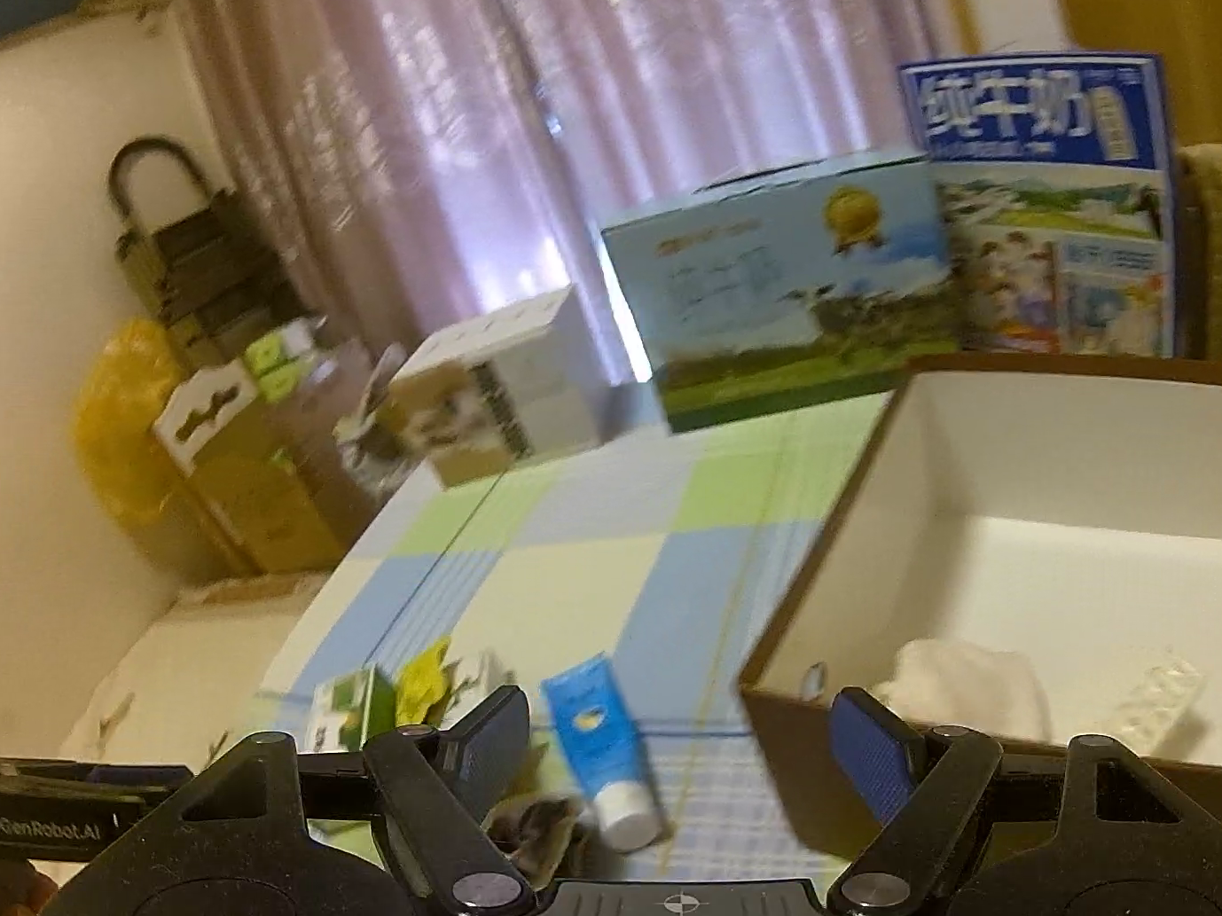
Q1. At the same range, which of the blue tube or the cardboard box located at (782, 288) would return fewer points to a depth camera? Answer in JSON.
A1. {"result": "the blue tube"}

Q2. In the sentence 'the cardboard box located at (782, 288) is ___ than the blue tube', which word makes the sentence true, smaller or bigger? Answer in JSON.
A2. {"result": "bigger"}

